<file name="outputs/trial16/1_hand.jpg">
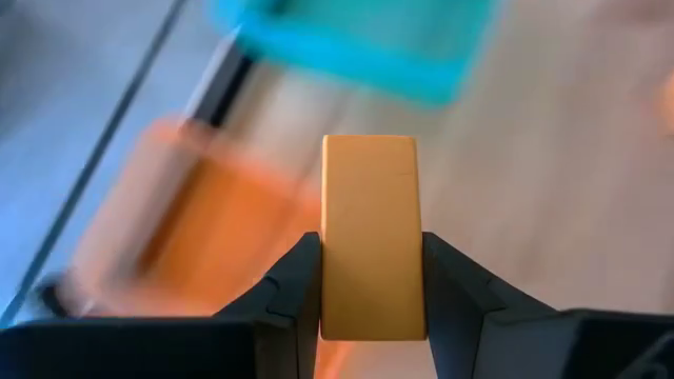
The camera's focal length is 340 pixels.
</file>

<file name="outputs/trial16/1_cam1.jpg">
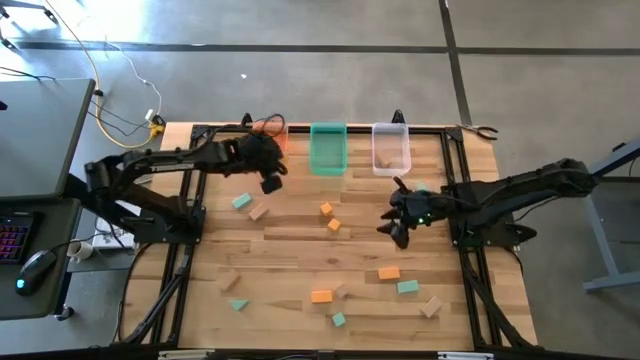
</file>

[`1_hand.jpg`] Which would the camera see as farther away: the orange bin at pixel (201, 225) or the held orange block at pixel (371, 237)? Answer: orange bin
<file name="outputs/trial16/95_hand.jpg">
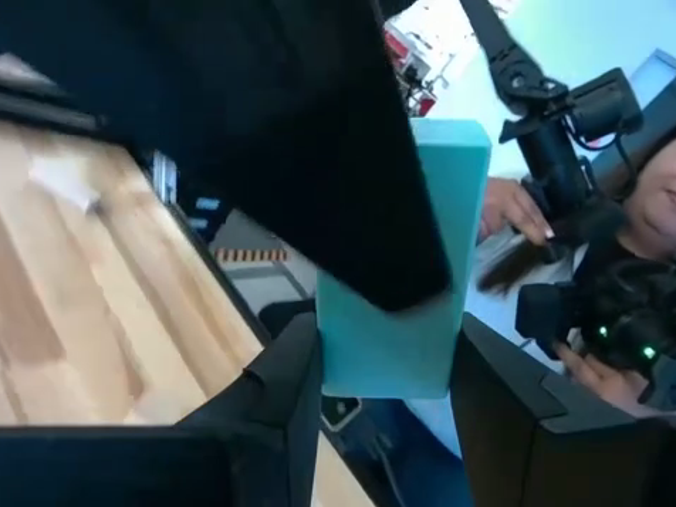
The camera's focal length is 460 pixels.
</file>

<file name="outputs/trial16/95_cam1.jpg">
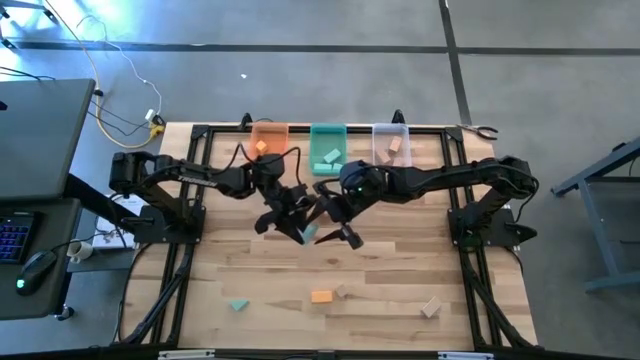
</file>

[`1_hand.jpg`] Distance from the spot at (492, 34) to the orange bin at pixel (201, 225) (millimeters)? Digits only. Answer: 266
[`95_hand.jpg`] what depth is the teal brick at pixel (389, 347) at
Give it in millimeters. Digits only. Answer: 94
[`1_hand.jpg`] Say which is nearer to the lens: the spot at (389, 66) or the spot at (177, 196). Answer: spot at (389, 66)
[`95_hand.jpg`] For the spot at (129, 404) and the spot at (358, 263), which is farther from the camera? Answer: spot at (129, 404)
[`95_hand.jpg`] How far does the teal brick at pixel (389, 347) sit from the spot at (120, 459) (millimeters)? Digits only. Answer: 65
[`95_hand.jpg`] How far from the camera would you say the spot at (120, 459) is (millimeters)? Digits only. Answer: 34
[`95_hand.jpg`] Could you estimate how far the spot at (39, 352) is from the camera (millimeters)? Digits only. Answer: 319
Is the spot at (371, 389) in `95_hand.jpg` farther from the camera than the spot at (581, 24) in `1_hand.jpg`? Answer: no
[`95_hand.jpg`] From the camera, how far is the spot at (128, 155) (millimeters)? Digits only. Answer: 594
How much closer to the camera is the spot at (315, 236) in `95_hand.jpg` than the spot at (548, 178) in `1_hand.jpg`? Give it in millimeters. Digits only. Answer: 143
